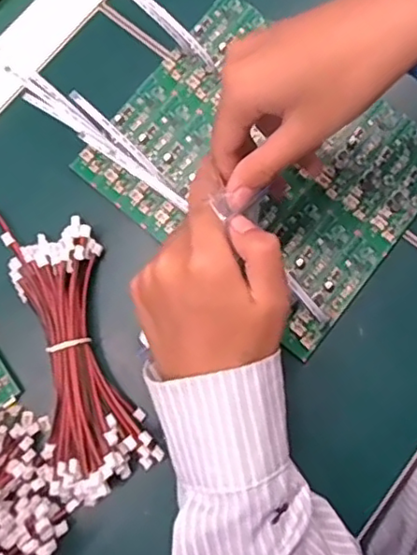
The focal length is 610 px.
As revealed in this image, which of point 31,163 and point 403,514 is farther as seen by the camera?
point 403,514

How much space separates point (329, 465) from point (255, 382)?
0.341ft

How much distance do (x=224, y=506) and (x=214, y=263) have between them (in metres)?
0.116

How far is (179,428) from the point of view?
321mm

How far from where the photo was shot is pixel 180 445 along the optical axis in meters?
0.324

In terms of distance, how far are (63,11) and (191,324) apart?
0.213 metres

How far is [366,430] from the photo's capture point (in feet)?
1.267

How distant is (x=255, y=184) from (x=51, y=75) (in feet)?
0.665

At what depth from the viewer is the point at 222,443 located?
0.311m

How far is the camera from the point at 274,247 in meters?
0.286

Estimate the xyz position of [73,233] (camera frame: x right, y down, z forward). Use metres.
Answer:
(-0.086, -0.029, 0.394)

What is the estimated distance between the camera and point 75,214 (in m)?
0.409

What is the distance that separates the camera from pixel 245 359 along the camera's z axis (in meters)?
0.307

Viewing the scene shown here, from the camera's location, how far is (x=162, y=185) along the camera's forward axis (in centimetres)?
35.3

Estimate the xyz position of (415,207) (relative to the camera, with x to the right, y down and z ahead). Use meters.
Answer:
(0.133, -0.045, 0.387)

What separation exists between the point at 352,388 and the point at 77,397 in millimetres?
164

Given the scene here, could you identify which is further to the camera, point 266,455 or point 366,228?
point 366,228

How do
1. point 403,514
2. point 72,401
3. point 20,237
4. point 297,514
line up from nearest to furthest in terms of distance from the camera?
point 297,514 < point 72,401 < point 20,237 < point 403,514

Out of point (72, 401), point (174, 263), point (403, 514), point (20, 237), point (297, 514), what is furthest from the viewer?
point (403, 514)

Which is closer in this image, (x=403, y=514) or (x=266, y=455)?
(x=266, y=455)

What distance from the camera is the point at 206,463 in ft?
1.046

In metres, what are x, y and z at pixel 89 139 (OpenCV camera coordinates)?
(-0.071, -0.082, 0.358)
